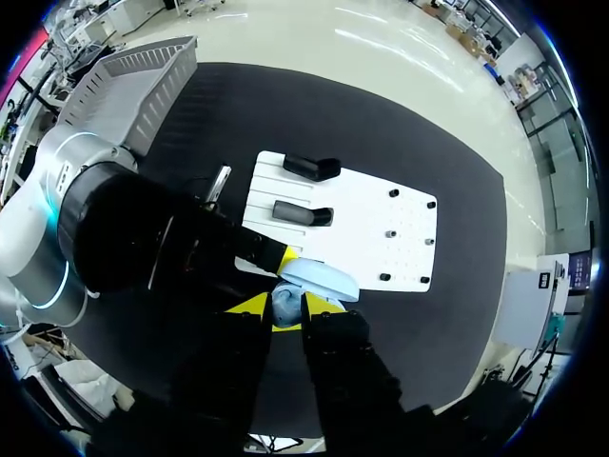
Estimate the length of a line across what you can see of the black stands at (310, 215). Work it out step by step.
True size ≈ 6.7 cm
Edges: (272, 210), (332, 219)
Size in pixels = sqrt((332 - 272)^2 + (219 - 210)^2) = 61 px
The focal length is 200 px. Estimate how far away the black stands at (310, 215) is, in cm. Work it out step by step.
Depth = focal length * true size / size in pixels = 200 * 6.7 / 61 = 22.0 cm
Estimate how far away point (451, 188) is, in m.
0.296
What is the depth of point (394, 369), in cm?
23.8
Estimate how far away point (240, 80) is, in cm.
28.0
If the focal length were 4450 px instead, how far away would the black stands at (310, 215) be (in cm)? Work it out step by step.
Depth = focal length * true size / size in pixels = 4450 * 6.7 / 61 = 488.8 cm
